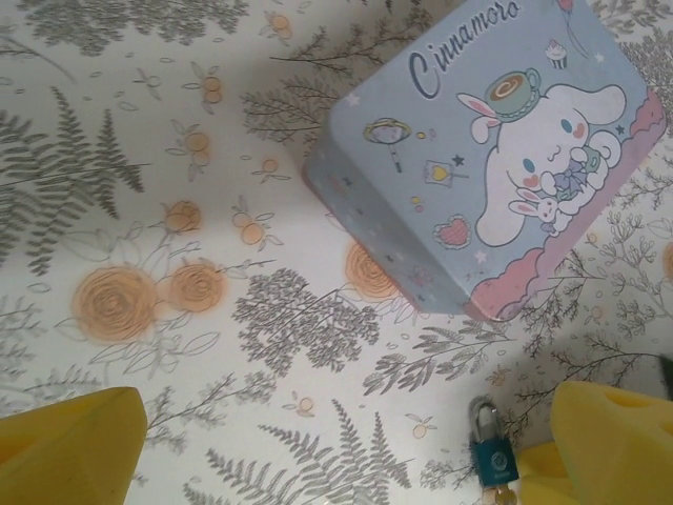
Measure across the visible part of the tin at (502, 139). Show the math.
True size ≈ 18.3 cm
Opposite edges: (373, 256), (613, 39)
Size in pixels = √((613 − 373)² + (256 − 39)²) = 324 px
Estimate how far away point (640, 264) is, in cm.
31.3
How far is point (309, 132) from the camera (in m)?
0.254
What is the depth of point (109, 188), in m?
0.219
